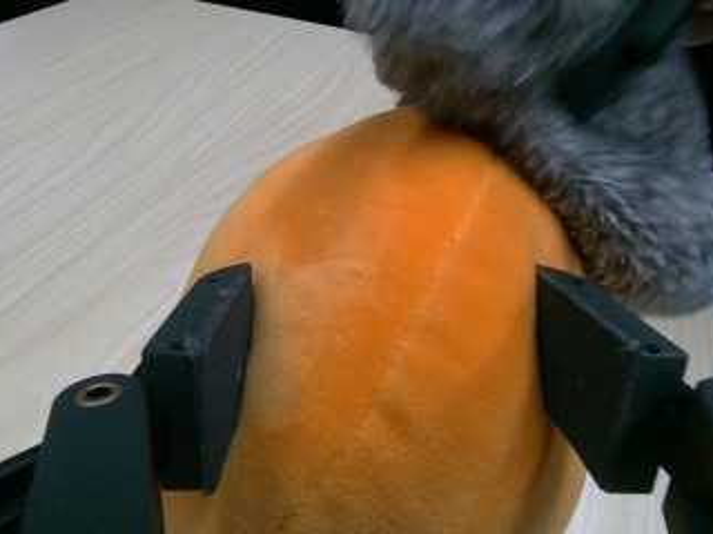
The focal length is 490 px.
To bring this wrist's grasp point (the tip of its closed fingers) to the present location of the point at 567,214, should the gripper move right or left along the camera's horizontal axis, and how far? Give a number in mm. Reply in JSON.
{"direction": "right", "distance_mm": 33}

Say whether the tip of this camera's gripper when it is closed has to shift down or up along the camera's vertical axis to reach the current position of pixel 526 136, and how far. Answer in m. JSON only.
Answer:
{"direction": "up", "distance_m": 0.033}

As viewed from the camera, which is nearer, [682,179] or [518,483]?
[518,483]

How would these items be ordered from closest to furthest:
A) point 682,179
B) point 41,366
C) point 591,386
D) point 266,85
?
point 591,386 < point 682,179 < point 41,366 < point 266,85

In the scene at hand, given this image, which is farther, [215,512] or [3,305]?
[3,305]

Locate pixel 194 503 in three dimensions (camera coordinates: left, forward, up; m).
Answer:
(0.026, 0.076, -0.038)

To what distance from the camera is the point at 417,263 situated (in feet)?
0.27

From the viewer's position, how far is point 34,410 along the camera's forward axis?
177 mm

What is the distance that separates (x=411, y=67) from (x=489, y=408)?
63 mm

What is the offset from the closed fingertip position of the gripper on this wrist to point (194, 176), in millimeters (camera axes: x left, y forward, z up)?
(103, 171, 61)

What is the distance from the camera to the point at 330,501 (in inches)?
2.73

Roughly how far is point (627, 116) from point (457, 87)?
0.127ft

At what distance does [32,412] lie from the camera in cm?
17.7

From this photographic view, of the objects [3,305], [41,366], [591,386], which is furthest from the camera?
[3,305]

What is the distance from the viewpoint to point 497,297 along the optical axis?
0.275 feet

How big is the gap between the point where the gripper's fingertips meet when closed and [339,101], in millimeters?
278

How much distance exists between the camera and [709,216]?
0.10 metres

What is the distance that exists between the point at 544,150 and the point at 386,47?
3.9cm

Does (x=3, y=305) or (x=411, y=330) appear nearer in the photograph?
(x=411, y=330)

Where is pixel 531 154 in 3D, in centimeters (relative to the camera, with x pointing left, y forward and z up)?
(-3.4, 9.5, 2.2)

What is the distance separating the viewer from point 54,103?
0.34 metres

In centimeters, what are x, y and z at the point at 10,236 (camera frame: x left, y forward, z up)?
(17.8, 24.3, 1.5)

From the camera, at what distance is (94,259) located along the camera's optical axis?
23.4 centimetres

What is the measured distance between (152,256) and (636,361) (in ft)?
0.72

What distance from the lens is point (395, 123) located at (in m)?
0.10

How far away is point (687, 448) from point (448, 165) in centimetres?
5.6

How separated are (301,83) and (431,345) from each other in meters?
0.34
